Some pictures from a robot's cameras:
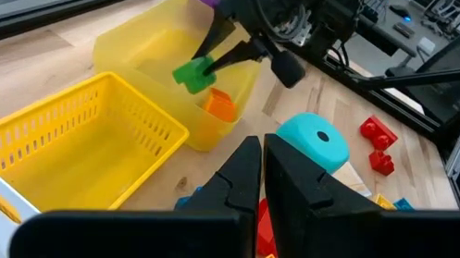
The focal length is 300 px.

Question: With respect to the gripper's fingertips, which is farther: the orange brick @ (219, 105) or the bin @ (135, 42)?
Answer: bin

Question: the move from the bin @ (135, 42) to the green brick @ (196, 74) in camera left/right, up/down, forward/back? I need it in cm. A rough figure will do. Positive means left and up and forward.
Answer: [-10, -5, -6]

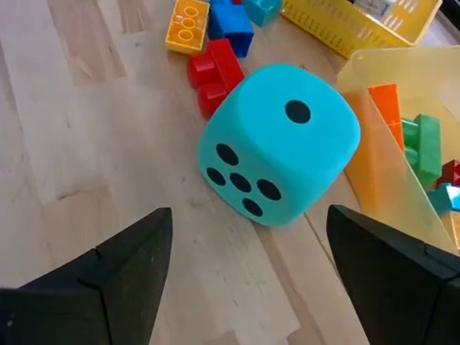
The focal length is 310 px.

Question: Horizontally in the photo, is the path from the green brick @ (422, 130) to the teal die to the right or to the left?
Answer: left

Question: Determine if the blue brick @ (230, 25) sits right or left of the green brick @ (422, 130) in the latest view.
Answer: left

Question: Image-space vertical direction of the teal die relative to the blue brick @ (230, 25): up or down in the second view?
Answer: down

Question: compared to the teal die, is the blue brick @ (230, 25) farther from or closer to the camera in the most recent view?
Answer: farther

